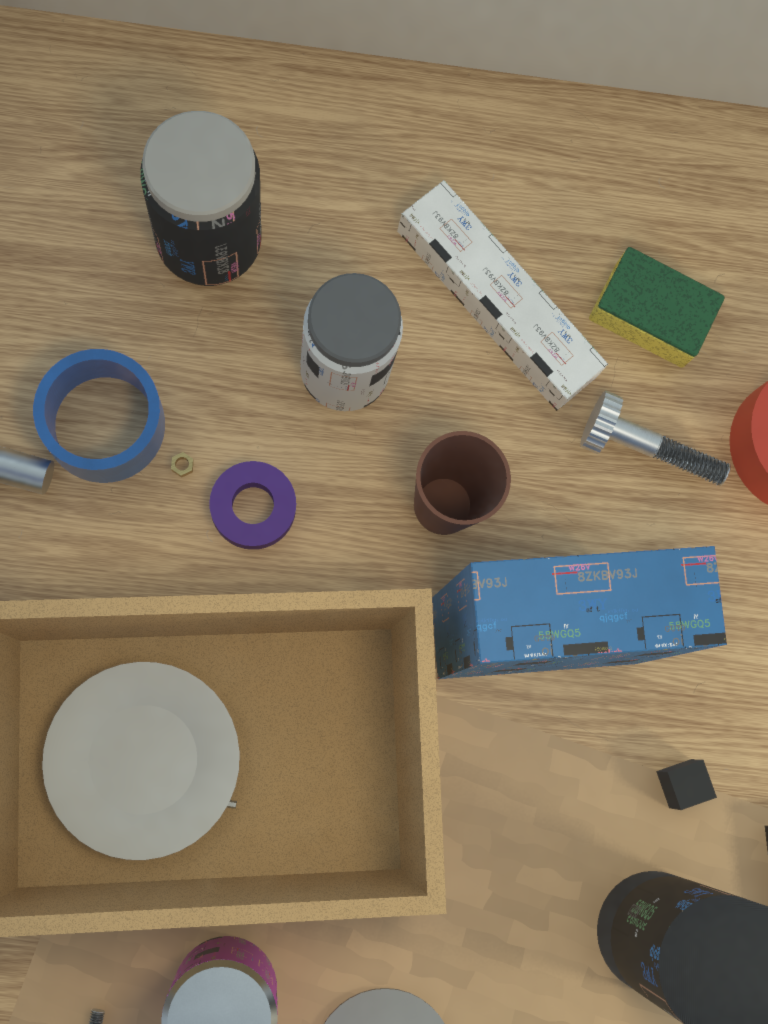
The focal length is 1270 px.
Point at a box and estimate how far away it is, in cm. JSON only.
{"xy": [500, 295], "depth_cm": 99.4}
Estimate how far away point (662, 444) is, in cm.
99.2
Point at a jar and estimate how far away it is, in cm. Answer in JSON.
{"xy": [350, 341], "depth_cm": 88.1}
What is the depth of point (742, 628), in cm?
100.2
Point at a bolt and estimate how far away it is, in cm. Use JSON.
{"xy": [646, 441], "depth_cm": 98.8}
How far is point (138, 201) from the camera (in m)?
1.022
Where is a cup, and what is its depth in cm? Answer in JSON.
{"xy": [460, 482], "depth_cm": 99.5}
